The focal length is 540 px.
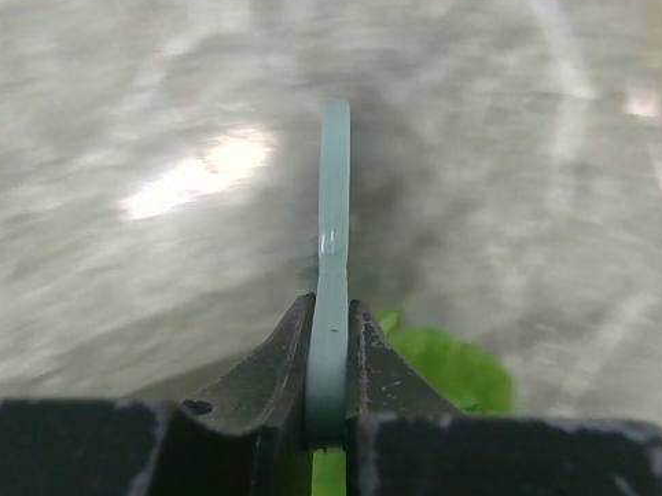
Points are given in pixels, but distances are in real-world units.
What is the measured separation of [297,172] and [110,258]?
107 millimetres

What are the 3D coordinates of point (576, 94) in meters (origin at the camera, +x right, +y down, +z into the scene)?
(0.133, -0.083, 0.284)

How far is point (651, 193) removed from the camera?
11.73 inches

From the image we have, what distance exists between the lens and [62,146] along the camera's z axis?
10.72 inches

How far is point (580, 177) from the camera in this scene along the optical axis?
293mm

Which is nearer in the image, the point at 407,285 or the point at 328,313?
the point at 328,313

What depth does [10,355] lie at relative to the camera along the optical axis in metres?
0.292

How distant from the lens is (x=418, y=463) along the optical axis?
1.30 inches

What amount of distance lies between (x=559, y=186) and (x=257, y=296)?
0.178m

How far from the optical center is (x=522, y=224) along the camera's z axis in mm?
297

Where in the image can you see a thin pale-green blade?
(334,217)

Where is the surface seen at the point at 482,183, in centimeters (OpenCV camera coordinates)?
(8.3, -3.5, 29.1)

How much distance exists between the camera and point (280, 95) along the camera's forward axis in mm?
274

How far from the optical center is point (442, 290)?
0.989ft

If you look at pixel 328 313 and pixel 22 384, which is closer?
pixel 328 313

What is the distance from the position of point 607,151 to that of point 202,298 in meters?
0.238

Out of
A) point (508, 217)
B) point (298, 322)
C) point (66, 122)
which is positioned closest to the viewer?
point (298, 322)

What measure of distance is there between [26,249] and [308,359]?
23.8 centimetres
